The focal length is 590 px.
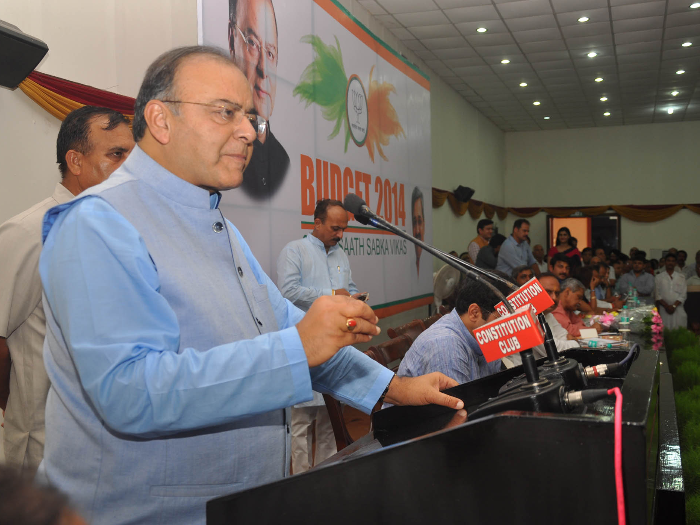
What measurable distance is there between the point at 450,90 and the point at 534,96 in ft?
5.81

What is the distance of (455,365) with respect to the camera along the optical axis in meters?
1.84

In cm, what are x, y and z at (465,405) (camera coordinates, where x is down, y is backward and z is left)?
(25, -104, -20)

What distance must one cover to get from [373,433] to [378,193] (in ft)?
14.4

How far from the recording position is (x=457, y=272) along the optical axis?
6.89 m

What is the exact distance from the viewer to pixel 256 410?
0.79 metres

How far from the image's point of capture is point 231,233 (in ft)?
3.49

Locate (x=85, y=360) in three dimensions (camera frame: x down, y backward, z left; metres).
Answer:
(0.12, -0.76, 0.34)

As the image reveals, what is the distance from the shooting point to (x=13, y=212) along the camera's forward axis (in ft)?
8.18

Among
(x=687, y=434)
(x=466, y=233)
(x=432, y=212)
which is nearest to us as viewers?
(x=687, y=434)

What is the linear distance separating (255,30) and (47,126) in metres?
1.34

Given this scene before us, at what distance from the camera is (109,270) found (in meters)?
0.78

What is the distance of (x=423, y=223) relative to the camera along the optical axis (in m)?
6.47

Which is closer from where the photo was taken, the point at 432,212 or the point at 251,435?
the point at 251,435

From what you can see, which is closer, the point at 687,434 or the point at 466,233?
the point at 687,434

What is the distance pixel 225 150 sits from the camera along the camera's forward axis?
0.99m

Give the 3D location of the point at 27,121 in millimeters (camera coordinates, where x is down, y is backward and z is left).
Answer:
(-607, -2569, 1391)

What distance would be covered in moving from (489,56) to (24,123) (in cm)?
678

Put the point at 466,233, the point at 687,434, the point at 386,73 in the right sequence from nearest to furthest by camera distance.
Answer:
the point at 687,434
the point at 386,73
the point at 466,233

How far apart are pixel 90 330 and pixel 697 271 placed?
36.5ft

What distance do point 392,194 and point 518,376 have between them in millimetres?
4758

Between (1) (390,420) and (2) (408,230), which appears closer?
(1) (390,420)

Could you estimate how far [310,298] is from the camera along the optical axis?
11.4 feet
